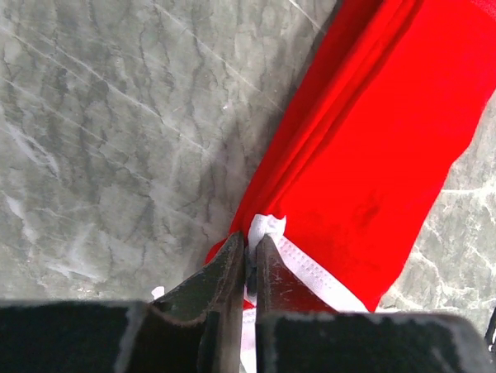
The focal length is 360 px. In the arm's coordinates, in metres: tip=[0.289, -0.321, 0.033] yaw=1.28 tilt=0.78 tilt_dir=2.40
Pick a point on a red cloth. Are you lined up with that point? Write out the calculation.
Red cloth: pixel (413, 57)
Going straight down, the gripper lands at: (238, 229)
Gap right in the picture ≈ 0.073 m
Gap up in the picture ≈ 0.079 m
Picture right, in the arm's axes = (cos(yaw), sin(yaw)) = (cos(1.28), sin(1.28)) = (0.287, 0.958)
Picture up, in the arm's axes = (-sin(yaw), cos(yaw)) = (-0.958, 0.287)
Move = gap right · picture right + gap up · picture up = 0.073 · (0.287, 0.958) + 0.079 · (-0.958, 0.287) = (-0.055, 0.093) m
New position = tip + move = (0.289, -0.321) + (-0.055, 0.093) = (0.234, -0.228) m
Length of the move = √((-0.055)² + 0.093²) = 0.108 m
Lined up (within 0.02 m)? 0.108 ≥ 0.02, so no
